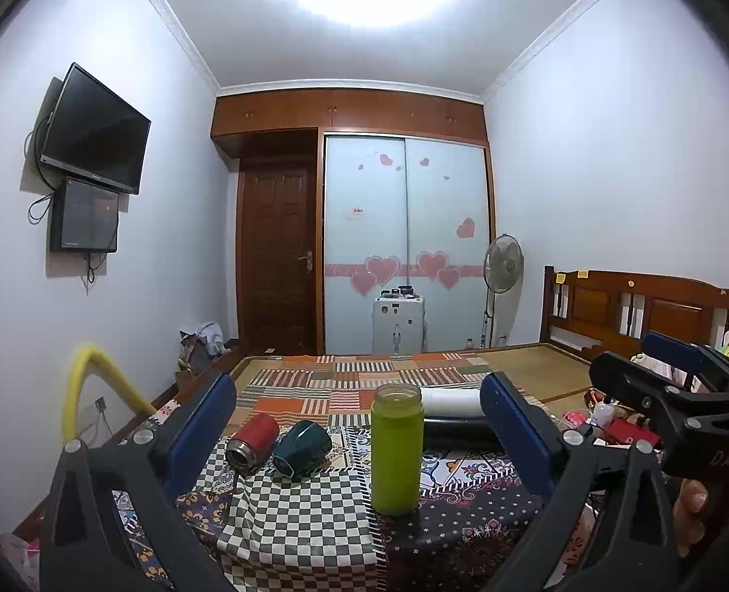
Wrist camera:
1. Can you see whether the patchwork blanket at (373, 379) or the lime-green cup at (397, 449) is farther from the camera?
The patchwork blanket is the farther one.
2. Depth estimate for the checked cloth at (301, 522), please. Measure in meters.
Roughly 0.29 m.
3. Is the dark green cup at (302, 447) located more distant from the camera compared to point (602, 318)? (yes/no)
No.
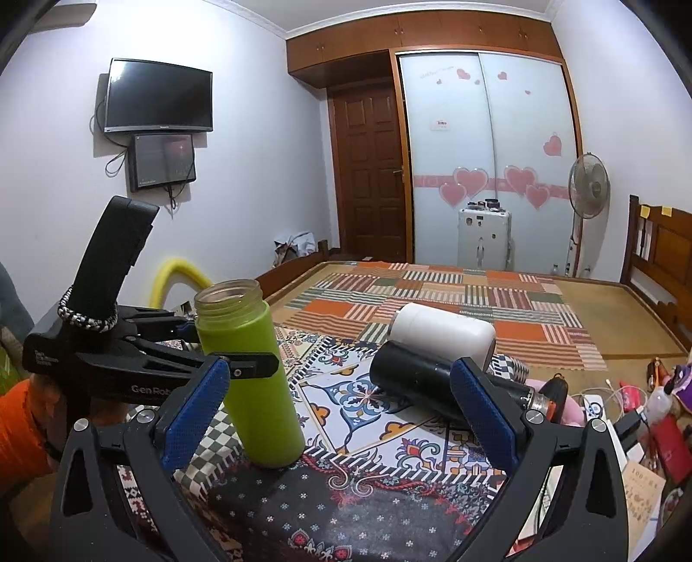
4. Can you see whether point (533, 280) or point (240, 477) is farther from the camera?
Point (533, 280) is the farther one.
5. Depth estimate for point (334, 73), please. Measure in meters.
Roughly 2.05 m.
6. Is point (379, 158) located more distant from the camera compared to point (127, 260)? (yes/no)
Yes.
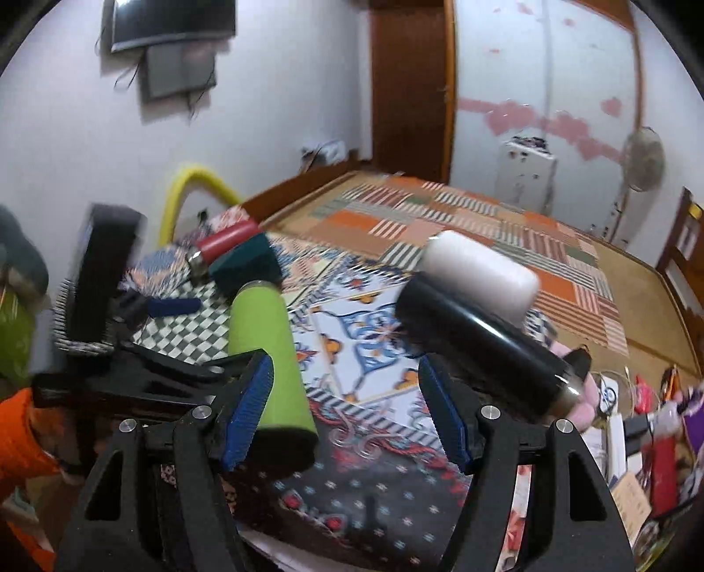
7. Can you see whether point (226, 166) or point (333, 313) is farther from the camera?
Point (226, 166) is the farther one.
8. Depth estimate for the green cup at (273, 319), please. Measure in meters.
Roughly 0.23 m.
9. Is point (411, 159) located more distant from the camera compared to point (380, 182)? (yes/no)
Yes.
